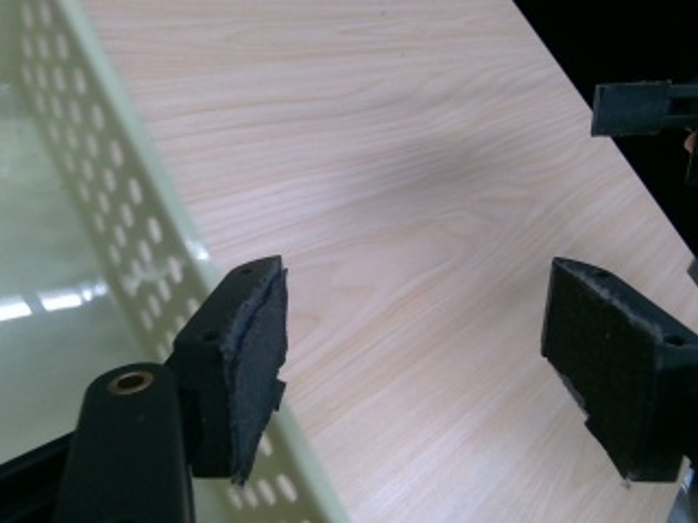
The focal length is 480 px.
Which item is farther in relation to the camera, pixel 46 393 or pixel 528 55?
pixel 528 55

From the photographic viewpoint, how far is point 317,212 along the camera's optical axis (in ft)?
0.915

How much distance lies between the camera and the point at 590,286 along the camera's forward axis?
84mm

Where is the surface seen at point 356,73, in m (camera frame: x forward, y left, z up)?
(0.352, -0.006, 0.140)

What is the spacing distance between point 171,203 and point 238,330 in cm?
8.4

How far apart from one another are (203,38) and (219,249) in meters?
0.144

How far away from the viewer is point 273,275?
97 millimetres

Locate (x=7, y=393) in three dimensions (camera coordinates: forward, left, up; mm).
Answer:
(177, 123, -48)

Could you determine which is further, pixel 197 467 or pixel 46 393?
pixel 46 393

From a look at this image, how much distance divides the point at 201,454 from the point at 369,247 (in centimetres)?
21.8

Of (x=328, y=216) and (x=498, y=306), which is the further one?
(x=498, y=306)

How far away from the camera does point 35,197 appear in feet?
0.685

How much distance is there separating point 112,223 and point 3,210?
5.5 cm

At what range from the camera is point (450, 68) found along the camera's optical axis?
1.370 ft

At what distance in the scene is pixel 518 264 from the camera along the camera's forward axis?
1.140ft

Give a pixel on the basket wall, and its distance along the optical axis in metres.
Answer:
(142, 251), 0.169 metres

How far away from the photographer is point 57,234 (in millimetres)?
207

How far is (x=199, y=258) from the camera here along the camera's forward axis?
14.4 centimetres
